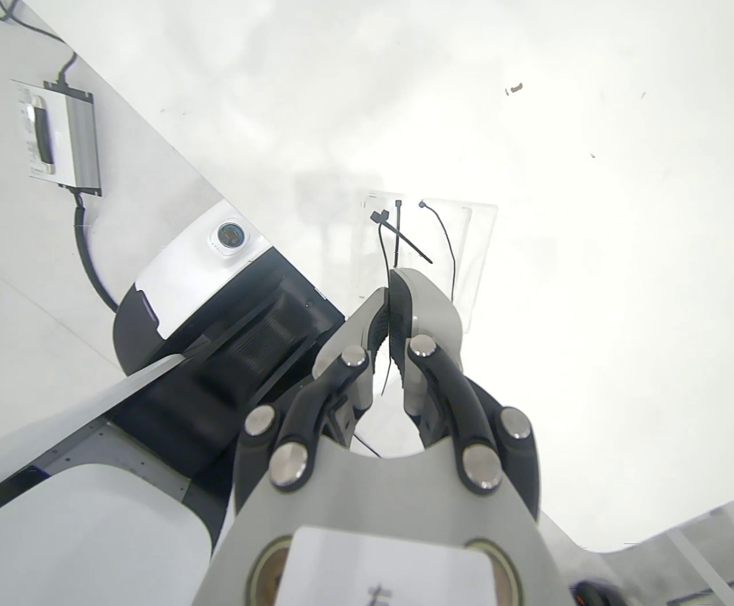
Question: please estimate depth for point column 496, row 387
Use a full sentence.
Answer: From the viewpoint of this photo, point column 496, row 387 is 25.4cm away.

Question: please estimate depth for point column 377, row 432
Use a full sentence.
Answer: From the viewpoint of this photo, point column 377, row 432 is 111.5cm away.

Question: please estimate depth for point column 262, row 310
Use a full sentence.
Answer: From the viewpoint of this photo, point column 262, row 310 is 61.1cm away.

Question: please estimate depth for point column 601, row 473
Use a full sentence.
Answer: From the viewpoint of this photo, point column 601, row 473 is 28.7cm away.

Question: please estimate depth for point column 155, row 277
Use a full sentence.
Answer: From the viewpoint of this photo, point column 155, row 277 is 54.7cm away.

